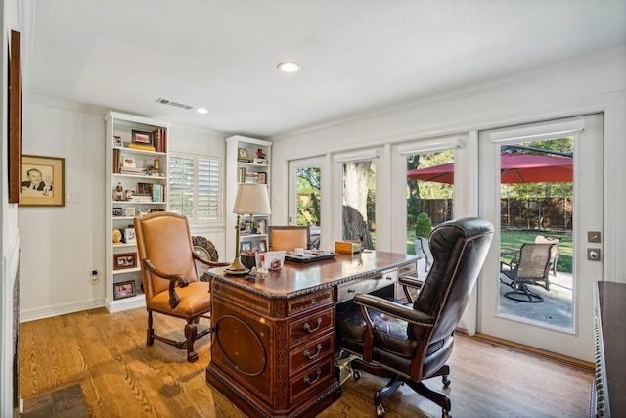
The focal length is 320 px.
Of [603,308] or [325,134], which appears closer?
[603,308]

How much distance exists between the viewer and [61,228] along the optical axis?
11.8 feet

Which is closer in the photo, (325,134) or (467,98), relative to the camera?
(467,98)

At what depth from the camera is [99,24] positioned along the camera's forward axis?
2066 mm

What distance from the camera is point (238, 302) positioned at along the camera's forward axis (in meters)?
1.90

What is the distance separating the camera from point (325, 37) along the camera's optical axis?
2201mm

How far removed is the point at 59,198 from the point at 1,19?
3.23 metres

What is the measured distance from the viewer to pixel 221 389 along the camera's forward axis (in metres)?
2.08

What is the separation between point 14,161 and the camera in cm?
126

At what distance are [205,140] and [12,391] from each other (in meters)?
3.95

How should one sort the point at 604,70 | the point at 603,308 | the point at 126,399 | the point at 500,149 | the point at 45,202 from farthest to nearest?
the point at 45,202 > the point at 500,149 > the point at 604,70 > the point at 126,399 > the point at 603,308

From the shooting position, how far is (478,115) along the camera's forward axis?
9.91ft

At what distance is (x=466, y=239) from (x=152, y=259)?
2.53 meters

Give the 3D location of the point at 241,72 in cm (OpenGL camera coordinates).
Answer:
(-63, 119, -278)

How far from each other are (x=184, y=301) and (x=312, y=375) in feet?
4.21

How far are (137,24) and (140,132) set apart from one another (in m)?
2.20

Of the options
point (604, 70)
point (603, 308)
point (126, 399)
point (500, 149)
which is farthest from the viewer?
point (500, 149)

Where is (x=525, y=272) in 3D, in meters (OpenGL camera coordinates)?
(1.96, -0.58, -2.91)

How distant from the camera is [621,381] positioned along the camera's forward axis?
812mm

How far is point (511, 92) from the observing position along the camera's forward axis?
2824 mm

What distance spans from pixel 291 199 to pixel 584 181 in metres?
3.53

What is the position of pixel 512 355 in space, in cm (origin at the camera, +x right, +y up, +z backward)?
(166, -123, -264)

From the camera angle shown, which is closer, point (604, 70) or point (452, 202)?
point (604, 70)
